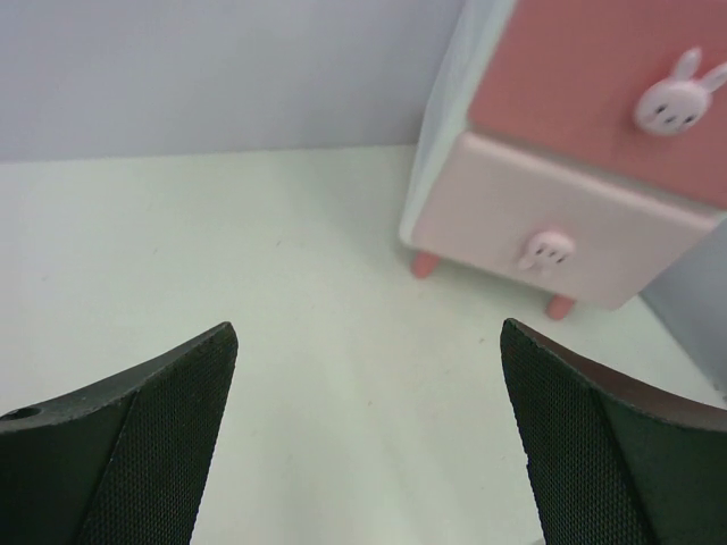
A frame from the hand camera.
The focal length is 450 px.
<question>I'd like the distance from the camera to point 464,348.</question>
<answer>The depth is 0.63 meters.</answer>
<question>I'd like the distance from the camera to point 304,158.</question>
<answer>The depth is 0.78 meters.</answer>
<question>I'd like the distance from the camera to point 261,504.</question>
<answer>The depth is 0.45 meters.</answer>
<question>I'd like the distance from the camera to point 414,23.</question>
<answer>The depth is 0.69 meters.</answer>
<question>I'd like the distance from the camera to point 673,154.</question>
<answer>The depth is 0.44 meters.</answer>
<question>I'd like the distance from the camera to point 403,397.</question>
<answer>The depth is 0.56 meters.</answer>
